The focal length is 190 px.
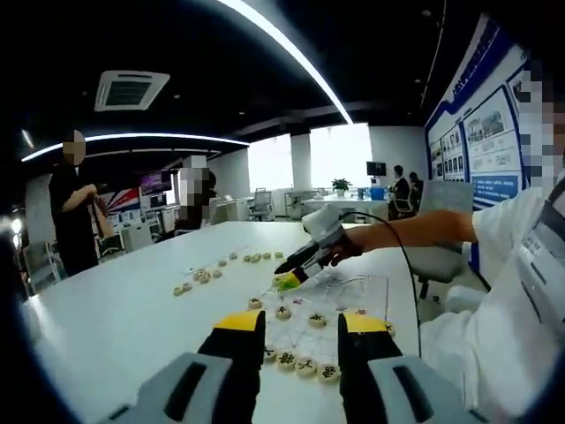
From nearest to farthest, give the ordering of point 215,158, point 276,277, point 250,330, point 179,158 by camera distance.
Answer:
point 250,330
point 276,277
point 179,158
point 215,158

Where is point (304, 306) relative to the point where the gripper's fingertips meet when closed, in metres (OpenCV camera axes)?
(0.017, 0.094, 0.204)

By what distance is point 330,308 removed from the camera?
31.3cm

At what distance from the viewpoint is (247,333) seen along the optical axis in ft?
0.266

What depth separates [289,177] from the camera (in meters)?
5.265

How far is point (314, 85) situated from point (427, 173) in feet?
11.009

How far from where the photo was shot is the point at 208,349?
0.063 meters

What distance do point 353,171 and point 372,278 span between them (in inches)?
179.17

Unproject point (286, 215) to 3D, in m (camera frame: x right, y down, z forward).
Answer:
(-0.258, -0.364, 4.969)

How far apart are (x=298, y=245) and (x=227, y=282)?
1.059 ft

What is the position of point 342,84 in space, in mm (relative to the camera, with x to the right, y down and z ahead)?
(843, -2653, 2601)

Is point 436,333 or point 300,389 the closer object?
point 300,389

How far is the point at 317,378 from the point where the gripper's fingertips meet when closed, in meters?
0.139

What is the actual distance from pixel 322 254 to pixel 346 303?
0.109 meters

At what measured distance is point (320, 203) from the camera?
7.972 ft

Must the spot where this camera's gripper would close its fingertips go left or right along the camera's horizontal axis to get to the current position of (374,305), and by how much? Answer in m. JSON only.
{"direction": "right", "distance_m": 0.147}

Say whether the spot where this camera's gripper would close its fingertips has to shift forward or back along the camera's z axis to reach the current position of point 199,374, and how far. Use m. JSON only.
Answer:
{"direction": "back", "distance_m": 0.079}

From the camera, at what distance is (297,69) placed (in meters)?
2.184

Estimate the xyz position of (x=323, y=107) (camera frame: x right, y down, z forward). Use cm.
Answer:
(64.3, -285.6, 369.5)

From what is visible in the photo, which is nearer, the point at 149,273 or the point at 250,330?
the point at 250,330

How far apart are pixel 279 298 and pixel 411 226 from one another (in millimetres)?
336

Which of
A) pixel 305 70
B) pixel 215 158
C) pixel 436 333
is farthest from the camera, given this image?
pixel 215 158

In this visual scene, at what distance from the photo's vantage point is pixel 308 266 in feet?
1.219

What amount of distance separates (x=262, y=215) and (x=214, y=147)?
3299mm

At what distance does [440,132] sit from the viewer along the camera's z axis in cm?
247.4

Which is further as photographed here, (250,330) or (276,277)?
(276,277)

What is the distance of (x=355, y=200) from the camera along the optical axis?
2305 mm
